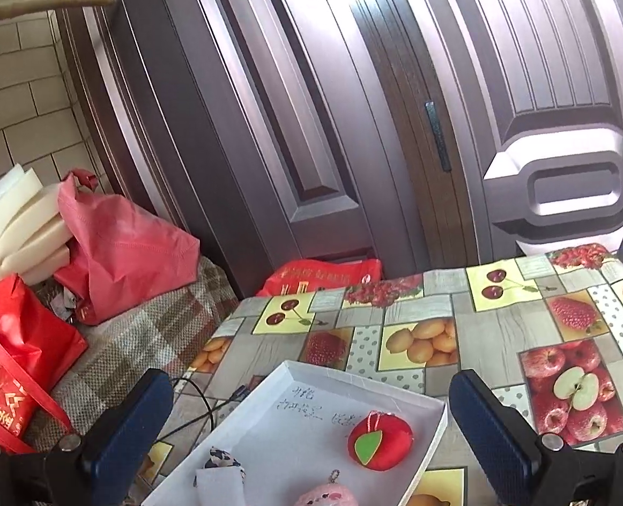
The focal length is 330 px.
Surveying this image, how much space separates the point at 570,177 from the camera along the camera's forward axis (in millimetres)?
623

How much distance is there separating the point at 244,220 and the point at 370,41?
0.607 meters

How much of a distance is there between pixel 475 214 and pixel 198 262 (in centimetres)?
68.9

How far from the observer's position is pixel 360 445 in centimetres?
28.4

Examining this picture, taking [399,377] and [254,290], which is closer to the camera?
[399,377]

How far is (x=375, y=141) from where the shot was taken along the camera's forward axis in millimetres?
754

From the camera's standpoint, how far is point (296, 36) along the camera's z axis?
694mm

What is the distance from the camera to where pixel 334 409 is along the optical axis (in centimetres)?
40.3

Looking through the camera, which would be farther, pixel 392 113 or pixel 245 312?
pixel 245 312

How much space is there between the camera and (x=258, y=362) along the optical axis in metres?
0.547

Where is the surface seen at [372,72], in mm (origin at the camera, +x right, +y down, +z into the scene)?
(137, -413, 665)

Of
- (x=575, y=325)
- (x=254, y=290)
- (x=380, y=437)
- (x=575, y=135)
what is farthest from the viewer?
(x=254, y=290)

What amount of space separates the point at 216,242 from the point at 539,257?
75.6 cm

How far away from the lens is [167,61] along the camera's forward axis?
2.405 feet

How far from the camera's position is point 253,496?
307mm

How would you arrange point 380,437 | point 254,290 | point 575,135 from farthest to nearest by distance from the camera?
point 254,290 → point 575,135 → point 380,437

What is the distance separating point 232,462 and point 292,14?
0.907 metres

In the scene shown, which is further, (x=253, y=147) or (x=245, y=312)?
(x=253, y=147)

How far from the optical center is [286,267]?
0.994 metres

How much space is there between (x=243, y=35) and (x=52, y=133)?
0.647 metres

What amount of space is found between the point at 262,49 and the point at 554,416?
0.941 metres

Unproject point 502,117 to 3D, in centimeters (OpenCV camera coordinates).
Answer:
(44.8, -32.7, 63.9)

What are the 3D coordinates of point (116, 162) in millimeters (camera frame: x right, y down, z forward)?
(-541, -260, 784)
